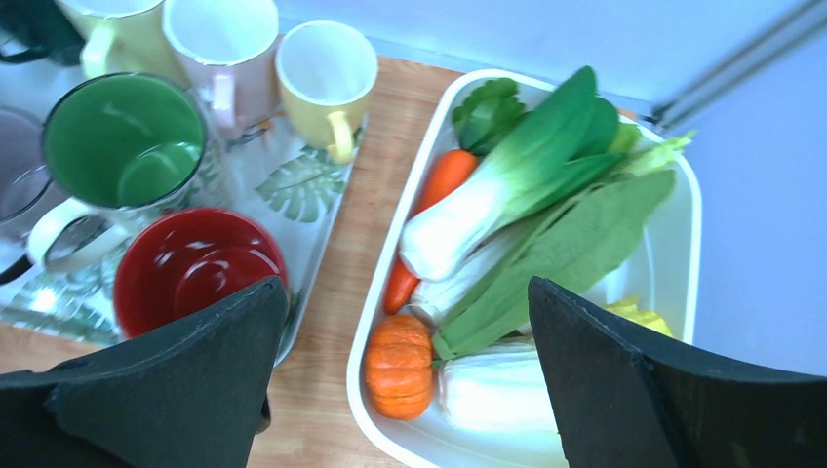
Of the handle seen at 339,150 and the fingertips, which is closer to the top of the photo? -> The handle seen at 339,150
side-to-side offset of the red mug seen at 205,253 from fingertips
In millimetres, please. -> 161 millimetres to the left
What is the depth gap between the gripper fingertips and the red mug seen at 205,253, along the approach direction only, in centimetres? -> 12.2 centimetres
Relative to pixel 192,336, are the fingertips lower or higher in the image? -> Higher
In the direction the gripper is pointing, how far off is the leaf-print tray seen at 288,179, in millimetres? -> 219 millimetres
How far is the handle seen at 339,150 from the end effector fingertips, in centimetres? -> 20.7 centimetres
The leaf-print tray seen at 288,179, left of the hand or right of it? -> Left
